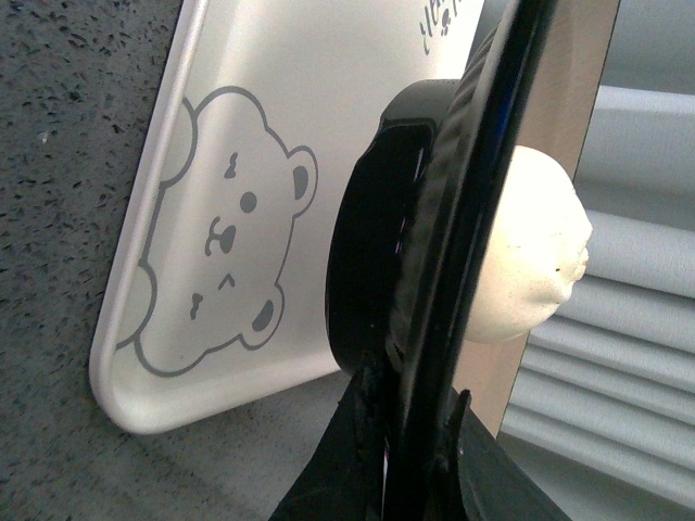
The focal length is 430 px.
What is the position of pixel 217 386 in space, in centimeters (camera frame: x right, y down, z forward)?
(-5.6, 5.2, 18.4)

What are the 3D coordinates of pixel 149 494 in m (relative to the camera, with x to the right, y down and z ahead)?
(-0.082, 0.094, 0.176)

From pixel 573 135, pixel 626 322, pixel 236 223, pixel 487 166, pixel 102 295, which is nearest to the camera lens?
pixel 487 166

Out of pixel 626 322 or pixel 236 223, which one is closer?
pixel 236 223

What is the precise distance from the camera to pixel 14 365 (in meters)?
0.114

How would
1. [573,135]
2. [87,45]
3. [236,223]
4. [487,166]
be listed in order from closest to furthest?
[487,166] < [87,45] < [236,223] < [573,135]

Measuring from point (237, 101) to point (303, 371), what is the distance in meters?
0.156

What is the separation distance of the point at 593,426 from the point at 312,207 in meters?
0.294

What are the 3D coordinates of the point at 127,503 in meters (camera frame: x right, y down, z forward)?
(-0.085, 0.092, 0.166)

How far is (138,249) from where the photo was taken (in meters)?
0.125

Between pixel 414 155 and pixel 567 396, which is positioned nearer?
pixel 414 155

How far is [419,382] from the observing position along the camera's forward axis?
67 mm

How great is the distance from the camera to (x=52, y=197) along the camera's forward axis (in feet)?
0.365

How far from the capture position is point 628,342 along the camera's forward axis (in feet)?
1.088

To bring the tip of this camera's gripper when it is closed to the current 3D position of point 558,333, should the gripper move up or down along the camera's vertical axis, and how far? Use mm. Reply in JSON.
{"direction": "down", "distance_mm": 32}

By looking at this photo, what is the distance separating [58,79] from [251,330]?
124 millimetres

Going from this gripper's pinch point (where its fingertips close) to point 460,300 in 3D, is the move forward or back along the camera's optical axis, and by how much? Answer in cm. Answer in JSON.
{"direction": "back", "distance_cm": 3.7}

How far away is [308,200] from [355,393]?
13.9 centimetres

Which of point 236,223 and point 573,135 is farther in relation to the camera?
point 573,135

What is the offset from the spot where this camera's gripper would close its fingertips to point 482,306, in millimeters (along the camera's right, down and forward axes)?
(28, -12, 14)

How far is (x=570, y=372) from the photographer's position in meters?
0.345

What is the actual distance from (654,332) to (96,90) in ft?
1.229

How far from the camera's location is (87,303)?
5.04 inches

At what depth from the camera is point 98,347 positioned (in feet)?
0.409

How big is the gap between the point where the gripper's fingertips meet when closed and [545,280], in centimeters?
4.9

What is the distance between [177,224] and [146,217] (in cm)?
1.8

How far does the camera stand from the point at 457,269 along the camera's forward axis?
0.062 m
